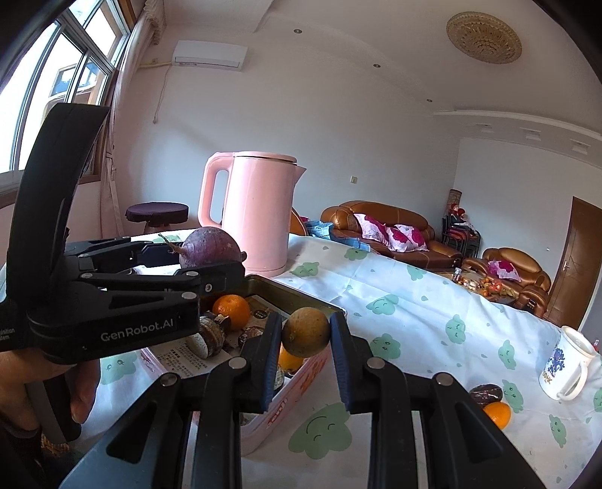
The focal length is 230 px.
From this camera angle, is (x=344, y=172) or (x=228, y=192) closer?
(x=228, y=192)

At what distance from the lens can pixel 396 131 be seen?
290.7 cm

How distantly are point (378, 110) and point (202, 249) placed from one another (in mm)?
3485

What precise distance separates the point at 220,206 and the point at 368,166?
2017 millimetres

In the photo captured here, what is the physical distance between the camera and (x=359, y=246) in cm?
164.0

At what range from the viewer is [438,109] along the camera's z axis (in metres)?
2.898

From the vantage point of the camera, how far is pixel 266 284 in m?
0.327

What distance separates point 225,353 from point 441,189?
4.587 metres

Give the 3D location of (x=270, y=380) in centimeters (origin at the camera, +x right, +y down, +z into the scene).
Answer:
(-1.2, 4.5, 7.6)

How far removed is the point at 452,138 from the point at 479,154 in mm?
641

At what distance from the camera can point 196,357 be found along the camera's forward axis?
20.7cm

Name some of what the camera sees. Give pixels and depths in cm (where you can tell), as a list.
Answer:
- small brown round fruit (306, 332): 11.0 cm
- white mug (566, 363)
- dark fruit (485, 393)

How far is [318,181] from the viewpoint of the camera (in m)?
2.719

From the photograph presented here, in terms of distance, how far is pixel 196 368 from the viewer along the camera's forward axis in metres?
0.193

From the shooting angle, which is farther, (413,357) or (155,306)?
(413,357)

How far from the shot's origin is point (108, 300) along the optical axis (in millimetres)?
68

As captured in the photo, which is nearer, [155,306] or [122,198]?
[155,306]

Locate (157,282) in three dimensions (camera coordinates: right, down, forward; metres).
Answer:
(-0.072, 0.012, 0.097)
